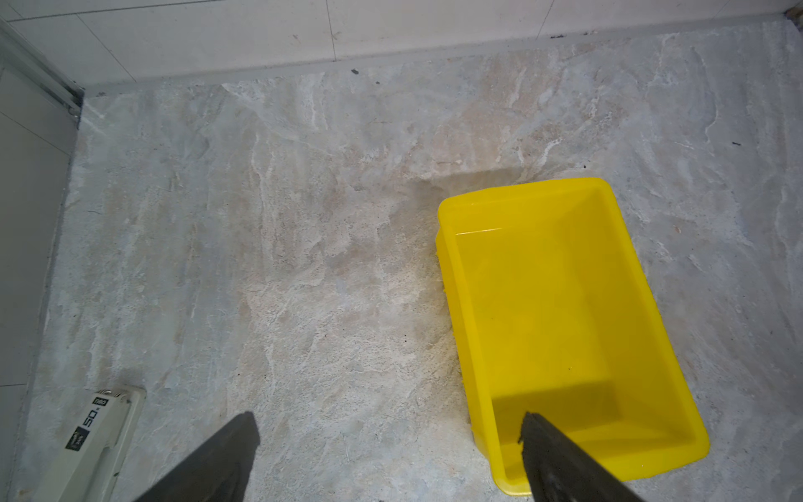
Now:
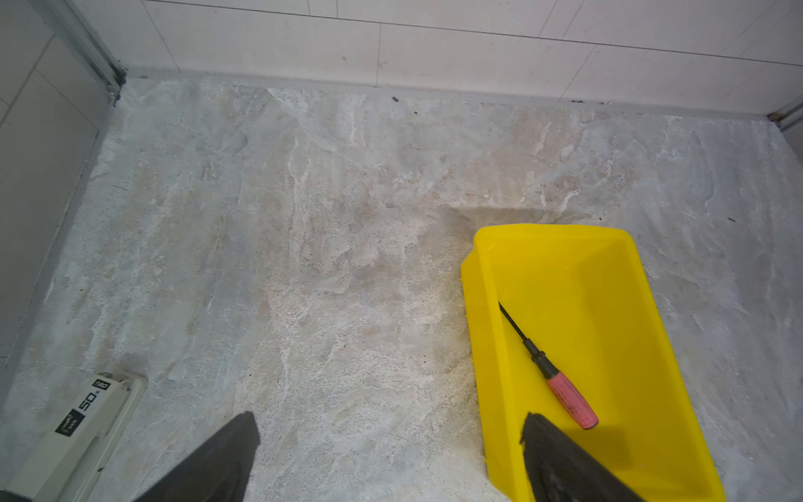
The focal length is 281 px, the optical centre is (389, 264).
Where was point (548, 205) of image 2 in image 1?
[527, 160]
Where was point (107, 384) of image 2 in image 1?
[105, 400]
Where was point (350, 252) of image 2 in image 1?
[322, 242]
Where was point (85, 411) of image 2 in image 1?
[89, 426]
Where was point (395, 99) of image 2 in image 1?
[355, 72]
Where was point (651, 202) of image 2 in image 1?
[643, 139]
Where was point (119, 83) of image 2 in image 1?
[79, 105]
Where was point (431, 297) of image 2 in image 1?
[408, 276]
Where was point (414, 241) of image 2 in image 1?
[386, 221]
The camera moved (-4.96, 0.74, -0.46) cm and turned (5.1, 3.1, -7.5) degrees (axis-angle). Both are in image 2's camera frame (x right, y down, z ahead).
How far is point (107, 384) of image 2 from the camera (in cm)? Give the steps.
Same point in image 1: (105, 400)
Lens distortion: small, but non-square pixels can throw off triangulation
Depth by eye ≈ 24.1 cm
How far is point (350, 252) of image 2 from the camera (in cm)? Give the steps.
Same point in image 1: (322, 242)
Lens distortion: small
Without the rotation = (322, 242) rotated by (-5.1, -3.1, 7.5) degrees = (308, 257)
Disparity in x = 308 - 350 = -42 px
Pixels from centre = 308 - 389 = -81 px
Depth = (focal length · move right - pixels from centre · move ahead) / disparity = (281 · (-4.96) - (-81) · (-0.46)) / (-42) = (-1393.76 - 37.26) / (-42) = -1431.02 / (-42) = 34.1 cm
